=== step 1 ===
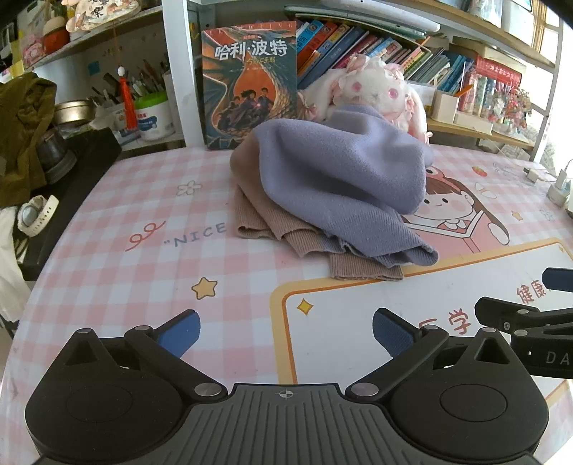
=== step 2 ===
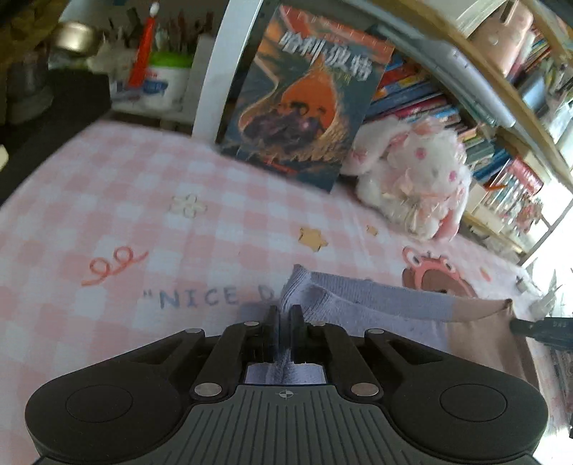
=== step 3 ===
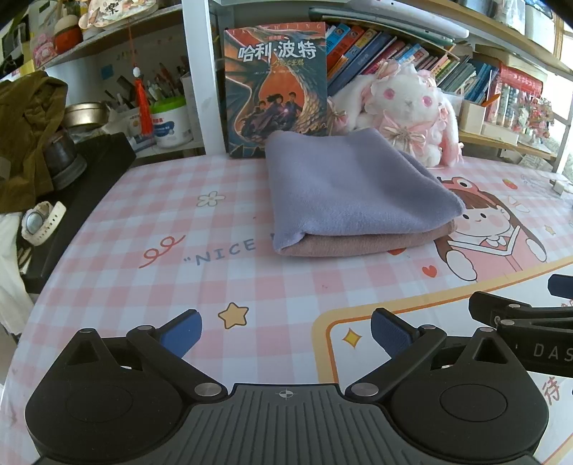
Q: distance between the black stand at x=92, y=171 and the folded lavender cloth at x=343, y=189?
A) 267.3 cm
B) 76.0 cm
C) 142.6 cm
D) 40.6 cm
D
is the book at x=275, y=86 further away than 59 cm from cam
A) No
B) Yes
A
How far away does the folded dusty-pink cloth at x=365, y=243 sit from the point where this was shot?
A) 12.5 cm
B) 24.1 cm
B
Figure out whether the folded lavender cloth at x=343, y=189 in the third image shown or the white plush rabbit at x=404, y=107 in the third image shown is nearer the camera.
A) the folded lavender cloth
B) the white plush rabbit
A
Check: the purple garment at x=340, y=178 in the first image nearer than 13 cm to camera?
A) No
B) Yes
A
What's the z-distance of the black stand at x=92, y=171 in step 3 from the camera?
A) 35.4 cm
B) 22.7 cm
A
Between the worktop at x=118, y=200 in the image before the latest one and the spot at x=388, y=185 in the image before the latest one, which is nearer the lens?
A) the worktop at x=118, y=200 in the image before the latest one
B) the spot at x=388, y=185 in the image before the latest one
A
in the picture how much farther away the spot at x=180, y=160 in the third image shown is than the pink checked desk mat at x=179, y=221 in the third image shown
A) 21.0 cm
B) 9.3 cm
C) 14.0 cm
C
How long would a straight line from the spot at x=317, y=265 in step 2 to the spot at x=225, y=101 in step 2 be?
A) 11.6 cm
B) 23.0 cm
B
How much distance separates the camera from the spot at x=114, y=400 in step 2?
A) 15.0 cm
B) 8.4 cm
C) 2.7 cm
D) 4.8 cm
D
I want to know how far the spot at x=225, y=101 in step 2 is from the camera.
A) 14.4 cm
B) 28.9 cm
B
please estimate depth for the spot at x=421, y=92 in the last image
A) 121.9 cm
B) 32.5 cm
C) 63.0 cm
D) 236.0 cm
B
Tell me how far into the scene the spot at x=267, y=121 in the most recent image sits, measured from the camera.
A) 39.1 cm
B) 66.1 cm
A
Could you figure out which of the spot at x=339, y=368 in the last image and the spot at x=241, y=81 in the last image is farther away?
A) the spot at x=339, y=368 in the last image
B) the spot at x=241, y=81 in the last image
B
